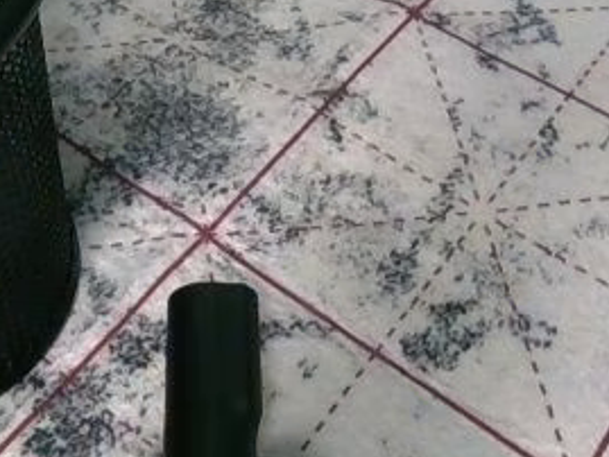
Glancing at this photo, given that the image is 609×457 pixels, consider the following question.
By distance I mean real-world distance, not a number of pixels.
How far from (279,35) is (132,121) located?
53mm

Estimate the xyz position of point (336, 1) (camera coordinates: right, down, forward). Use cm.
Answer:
(0.9, -6.9, 27.2)

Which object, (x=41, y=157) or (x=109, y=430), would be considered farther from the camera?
(x=109, y=430)

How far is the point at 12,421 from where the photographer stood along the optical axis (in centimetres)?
18.8

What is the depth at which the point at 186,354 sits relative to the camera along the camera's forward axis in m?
0.167

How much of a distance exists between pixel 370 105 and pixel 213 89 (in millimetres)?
43

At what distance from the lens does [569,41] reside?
10.67 inches

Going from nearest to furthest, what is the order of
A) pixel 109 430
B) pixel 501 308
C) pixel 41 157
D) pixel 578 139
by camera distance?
pixel 41 157 → pixel 109 430 → pixel 501 308 → pixel 578 139

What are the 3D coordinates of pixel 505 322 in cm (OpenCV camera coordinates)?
(4.6, 2.2, 21.7)

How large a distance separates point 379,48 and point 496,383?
105 millimetres

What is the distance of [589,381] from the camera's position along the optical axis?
21.1 cm

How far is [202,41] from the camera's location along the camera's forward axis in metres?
0.258

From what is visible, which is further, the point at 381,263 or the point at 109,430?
the point at 381,263

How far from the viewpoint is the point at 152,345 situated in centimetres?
20.3

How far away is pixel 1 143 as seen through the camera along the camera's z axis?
0.147m

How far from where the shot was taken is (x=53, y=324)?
198mm

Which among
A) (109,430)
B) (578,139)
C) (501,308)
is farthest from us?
(578,139)

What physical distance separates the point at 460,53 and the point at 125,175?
105mm

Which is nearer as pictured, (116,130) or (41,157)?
(41,157)

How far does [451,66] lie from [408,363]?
0.312ft

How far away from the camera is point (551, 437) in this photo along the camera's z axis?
0.663ft

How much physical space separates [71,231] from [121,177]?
0.078 feet

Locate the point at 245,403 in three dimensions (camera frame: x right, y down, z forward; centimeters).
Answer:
(-1.1, 3.2, 16.5)
